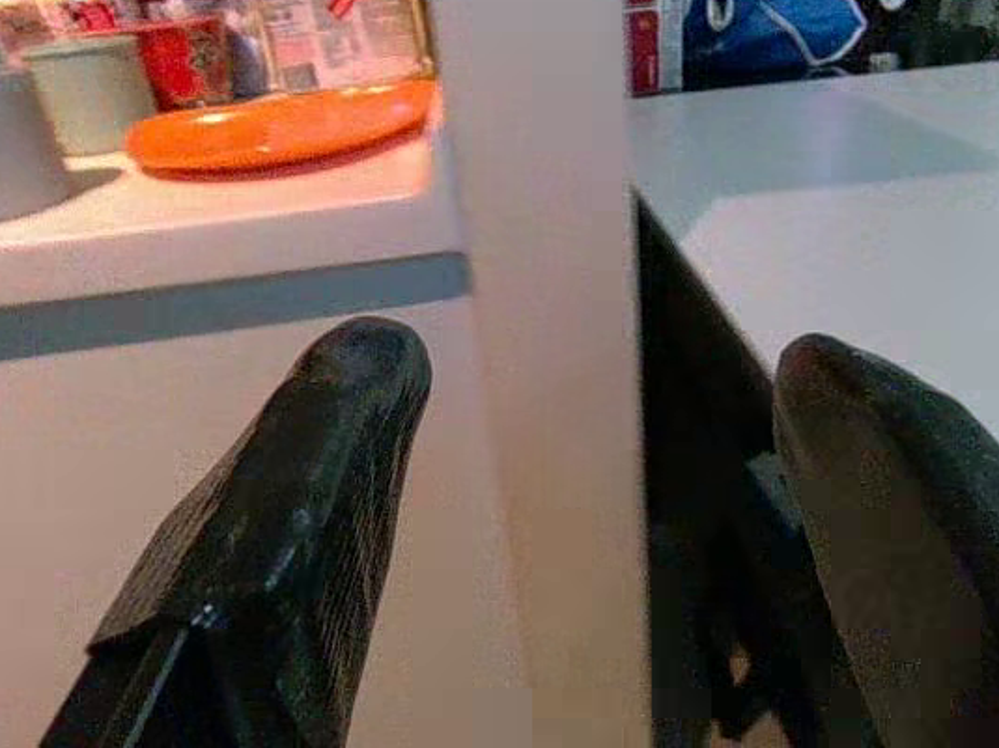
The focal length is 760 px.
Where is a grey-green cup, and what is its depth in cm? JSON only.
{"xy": [90, 86], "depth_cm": 55.3}
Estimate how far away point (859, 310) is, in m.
0.396
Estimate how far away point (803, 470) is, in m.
0.096
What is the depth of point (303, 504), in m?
0.063
